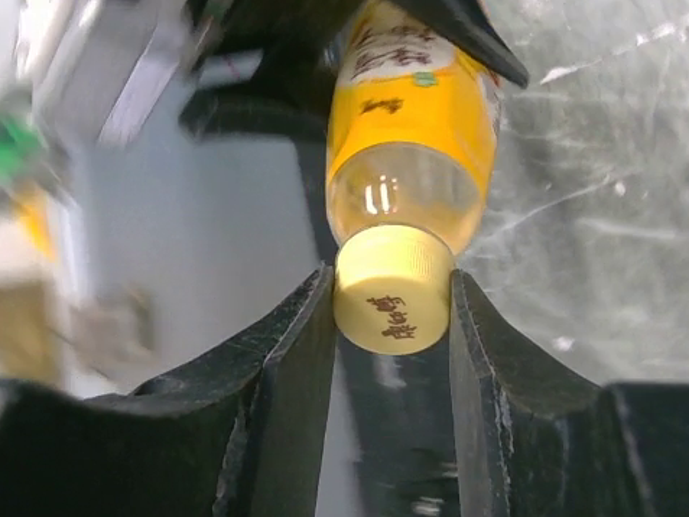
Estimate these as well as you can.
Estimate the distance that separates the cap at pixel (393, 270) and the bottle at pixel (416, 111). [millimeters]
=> 62 mm
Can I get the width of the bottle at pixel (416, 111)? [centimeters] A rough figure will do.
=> 5 cm
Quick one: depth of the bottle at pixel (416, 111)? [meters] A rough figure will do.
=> 0.17 m
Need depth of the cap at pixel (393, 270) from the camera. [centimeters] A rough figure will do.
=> 13 cm
